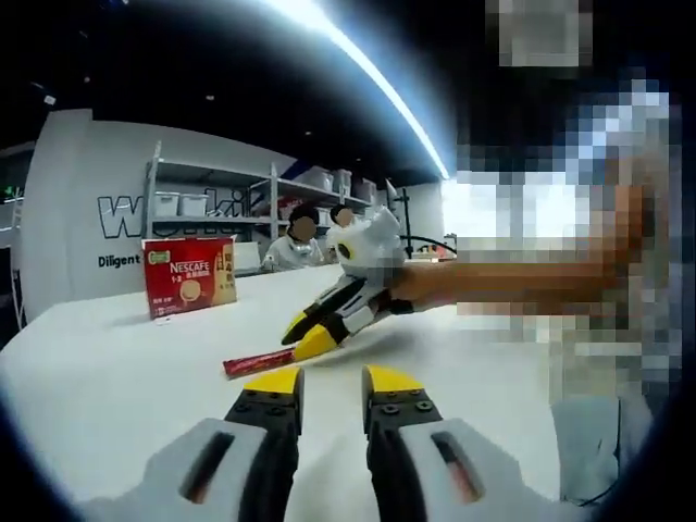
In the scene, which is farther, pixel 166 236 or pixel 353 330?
pixel 166 236

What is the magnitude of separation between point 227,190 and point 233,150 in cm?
63.7

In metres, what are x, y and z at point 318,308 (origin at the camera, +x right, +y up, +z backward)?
(-0.027, -0.055, -0.284)

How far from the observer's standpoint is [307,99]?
88.02 inches

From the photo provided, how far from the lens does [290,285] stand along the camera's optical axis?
86.2 centimetres

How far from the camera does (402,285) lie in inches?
10.94

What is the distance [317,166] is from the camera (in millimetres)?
4286

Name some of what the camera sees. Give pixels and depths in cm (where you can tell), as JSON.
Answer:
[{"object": "desk", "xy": [109, 370]}, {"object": "pouch", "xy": [258, 361], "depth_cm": 22.9}, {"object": "forearm", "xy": [511, 285]}]

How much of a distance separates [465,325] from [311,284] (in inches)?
24.57

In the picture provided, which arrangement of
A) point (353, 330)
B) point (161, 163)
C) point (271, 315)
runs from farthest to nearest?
point (161, 163), point (271, 315), point (353, 330)

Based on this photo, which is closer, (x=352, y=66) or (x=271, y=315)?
(x=271, y=315)

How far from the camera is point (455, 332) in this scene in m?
0.297

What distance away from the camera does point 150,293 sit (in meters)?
0.369

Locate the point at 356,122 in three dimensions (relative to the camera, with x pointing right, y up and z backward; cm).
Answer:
(24.0, 207.9, -290.3)

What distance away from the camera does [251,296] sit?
2.158ft

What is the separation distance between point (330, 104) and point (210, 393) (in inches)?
122.45

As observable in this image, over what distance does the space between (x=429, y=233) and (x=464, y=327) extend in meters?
5.048

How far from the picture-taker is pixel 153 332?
0.303 m
